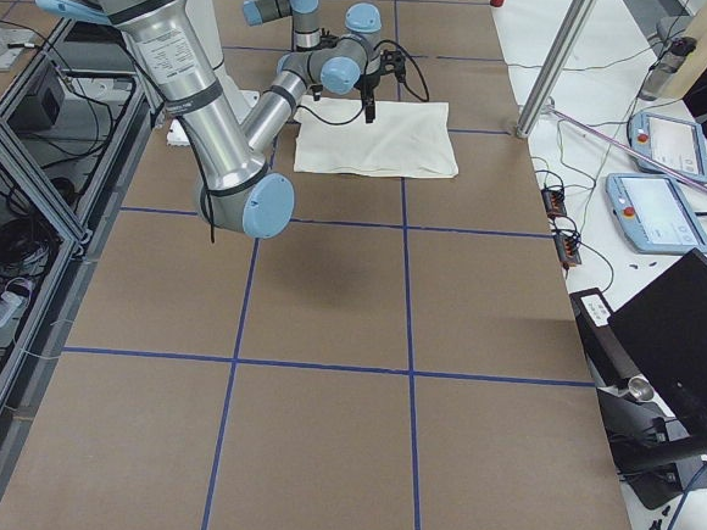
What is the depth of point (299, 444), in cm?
91.9
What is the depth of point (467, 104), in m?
1.529
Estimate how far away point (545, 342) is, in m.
1.042
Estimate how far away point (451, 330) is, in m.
1.061
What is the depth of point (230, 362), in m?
1.019
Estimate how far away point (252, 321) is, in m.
1.075
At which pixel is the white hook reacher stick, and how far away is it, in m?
(551, 106), 1.658 m
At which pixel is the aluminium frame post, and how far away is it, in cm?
(573, 32), 113.4 cm
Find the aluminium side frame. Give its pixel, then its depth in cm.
(29, 189), 177.8 cm
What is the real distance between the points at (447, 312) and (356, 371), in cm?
26.9
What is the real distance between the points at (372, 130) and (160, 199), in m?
0.681
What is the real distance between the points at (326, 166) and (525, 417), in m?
0.829
